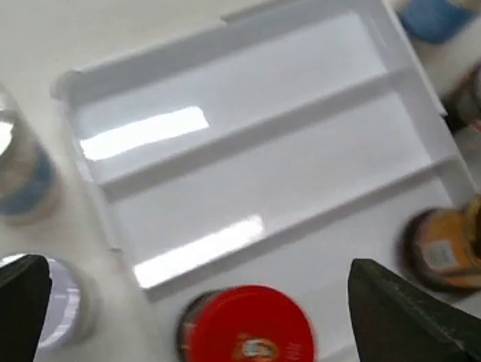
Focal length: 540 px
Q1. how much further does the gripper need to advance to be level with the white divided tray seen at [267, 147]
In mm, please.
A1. 232 millimetres

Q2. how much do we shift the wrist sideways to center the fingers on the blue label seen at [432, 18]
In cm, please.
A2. 16.7 centimetres to the right

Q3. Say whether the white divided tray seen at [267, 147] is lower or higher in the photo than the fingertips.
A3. higher

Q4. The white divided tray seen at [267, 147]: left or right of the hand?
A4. right

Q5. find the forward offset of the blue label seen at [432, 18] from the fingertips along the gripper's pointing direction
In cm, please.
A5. 28.7 centimetres

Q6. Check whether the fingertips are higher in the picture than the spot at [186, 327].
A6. yes

